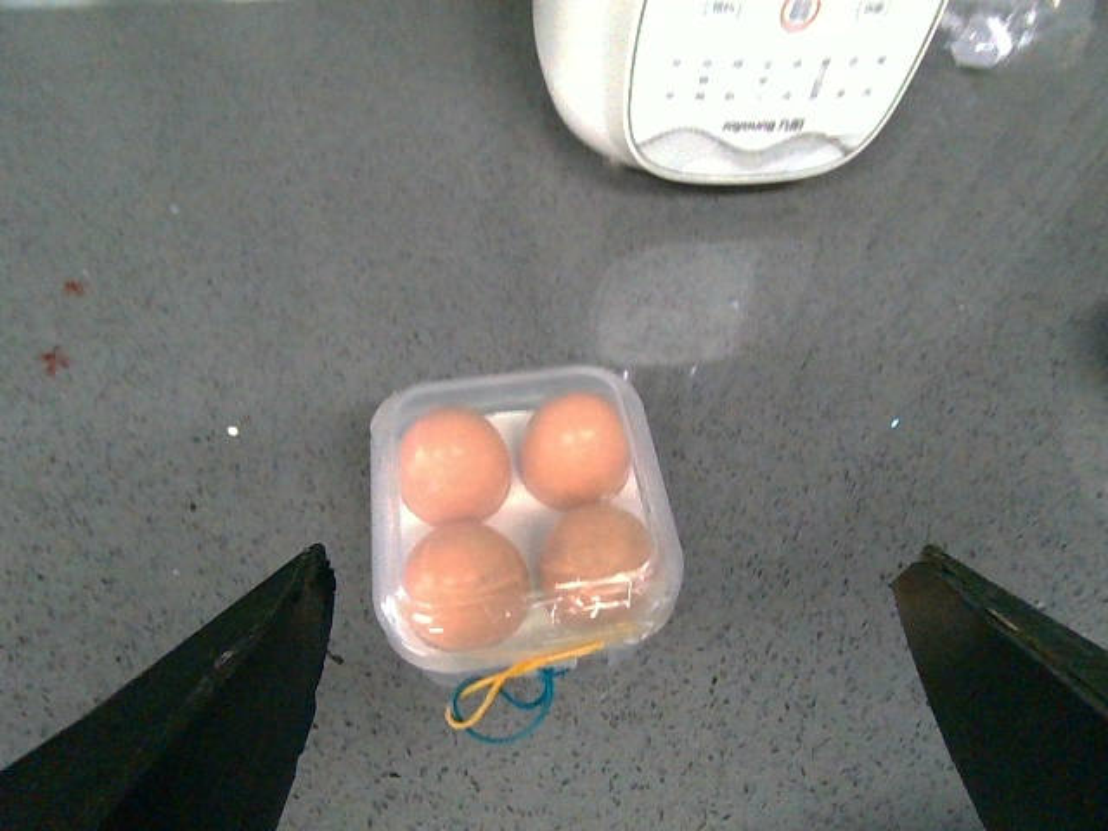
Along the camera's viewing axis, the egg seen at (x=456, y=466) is 9 in out.
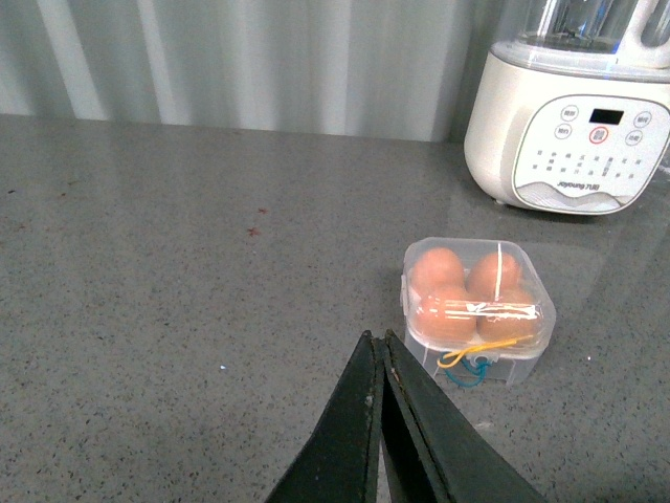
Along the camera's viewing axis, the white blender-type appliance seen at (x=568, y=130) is 18 in out.
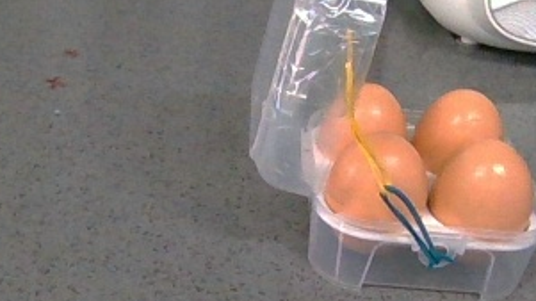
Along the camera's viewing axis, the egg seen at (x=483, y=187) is 11 in out.
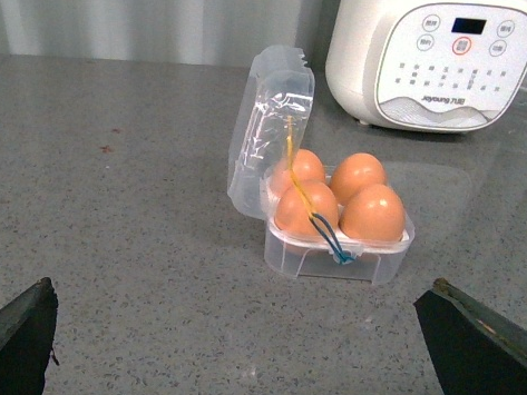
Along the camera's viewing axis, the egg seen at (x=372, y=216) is 11 in out.
